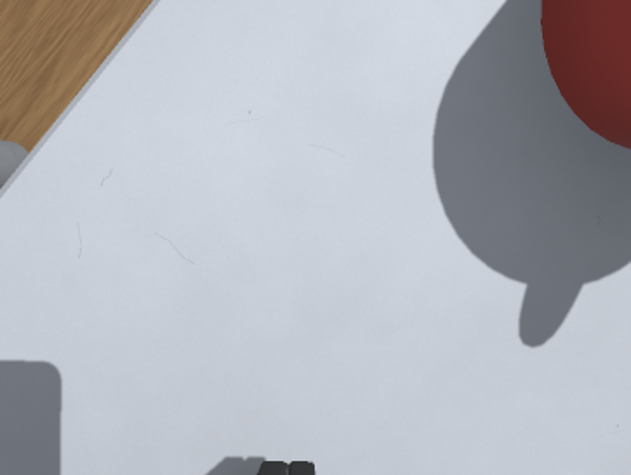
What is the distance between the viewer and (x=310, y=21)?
0.152 meters

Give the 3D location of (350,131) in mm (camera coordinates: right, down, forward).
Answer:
(10, -31, 157)

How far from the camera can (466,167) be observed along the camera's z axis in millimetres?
164

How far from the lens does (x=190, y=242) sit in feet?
0.508

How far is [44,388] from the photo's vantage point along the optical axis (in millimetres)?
154

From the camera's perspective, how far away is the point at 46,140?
0.146 m

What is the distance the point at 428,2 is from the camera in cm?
15.6

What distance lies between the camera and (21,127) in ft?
3.068

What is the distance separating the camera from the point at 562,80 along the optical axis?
0.161 m

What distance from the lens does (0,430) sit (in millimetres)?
154
